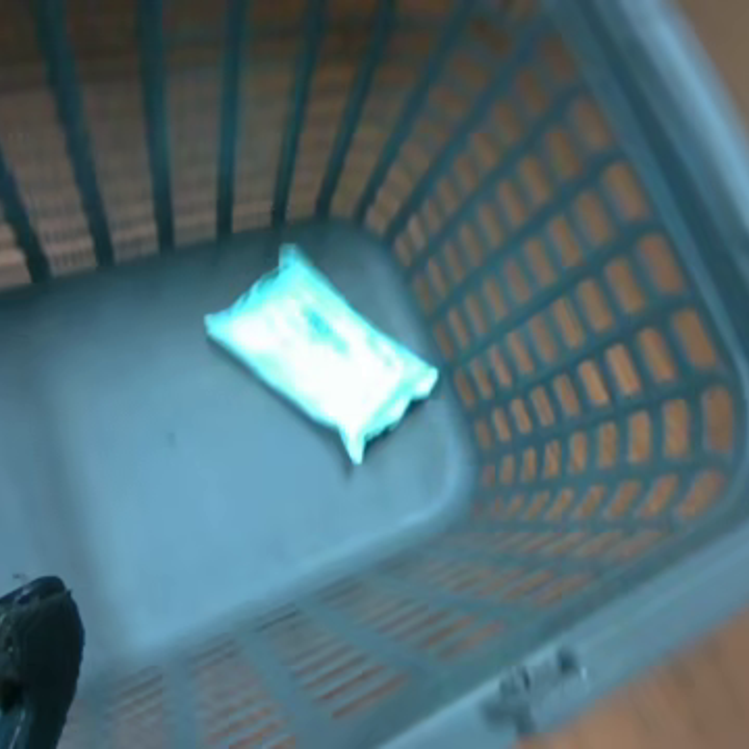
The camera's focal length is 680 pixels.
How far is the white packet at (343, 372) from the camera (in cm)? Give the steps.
Actual size ≈ 12.4 cm
Edge pixels: (250, 289), (398, 420)
Apparent size = √((398 - 250)² + (420 - 289)²) = 198 px
Depth = focal length × actual size / apparent size = 680 × 12.4 / 198 = 42.6 cm
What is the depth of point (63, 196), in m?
0.334
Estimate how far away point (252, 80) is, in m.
0.319
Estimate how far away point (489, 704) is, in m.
0.173
